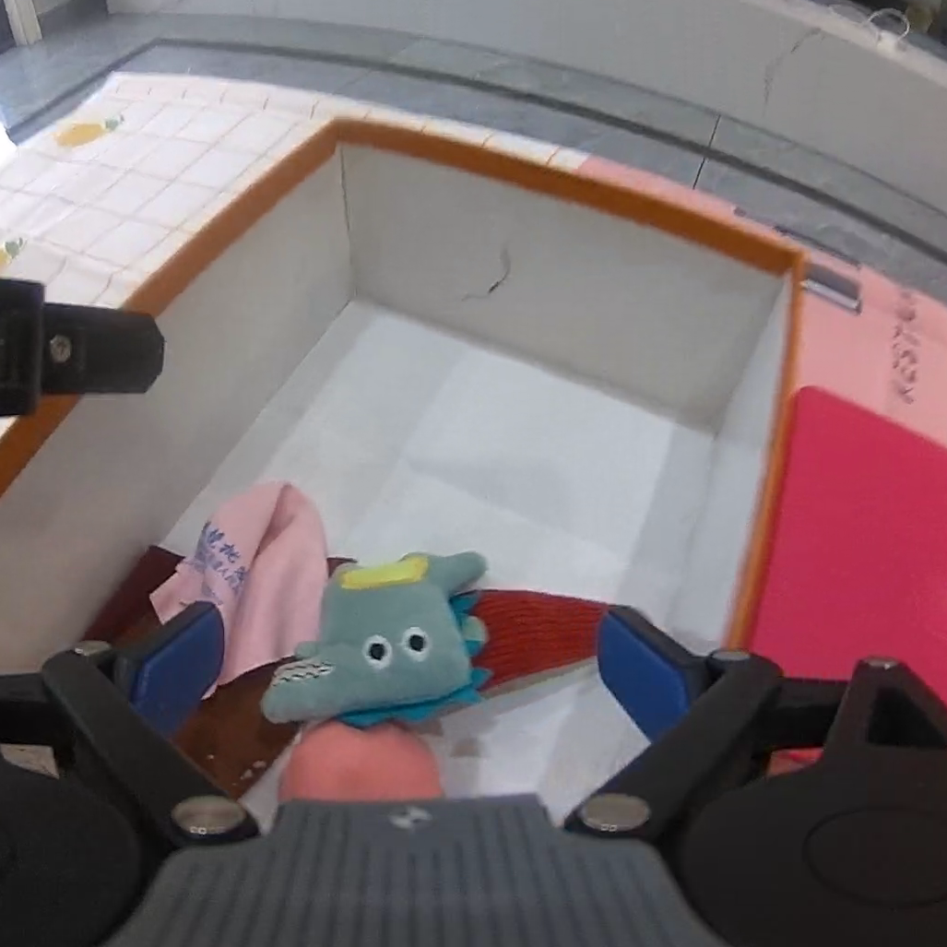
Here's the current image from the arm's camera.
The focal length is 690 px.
The small teal toy at (401, 634) is roughly 6.4 centimetres across.
Between the small teal toy at (401, 634) and the pink cloth at (257, 563), the nearer to the camera turns out to be the small teal toy.
